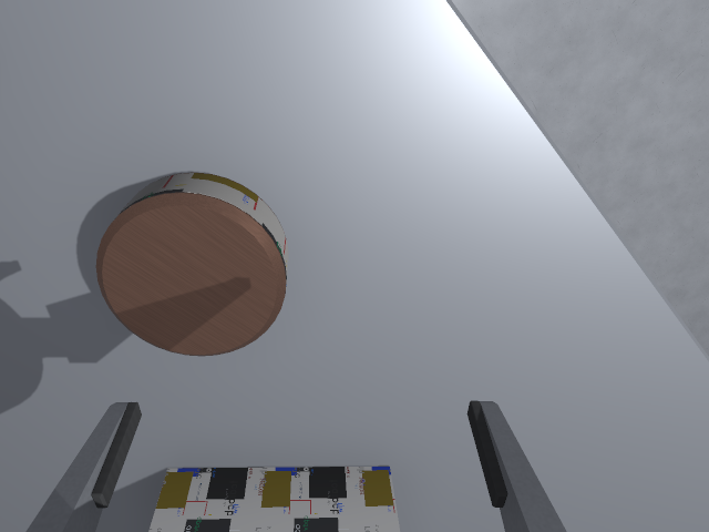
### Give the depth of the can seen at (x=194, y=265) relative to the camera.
22.4 centimeters

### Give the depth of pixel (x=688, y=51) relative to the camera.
113.2 centimeters

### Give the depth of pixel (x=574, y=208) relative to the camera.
26.3 centimeters

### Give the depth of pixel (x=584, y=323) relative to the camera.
29.7 centimeters

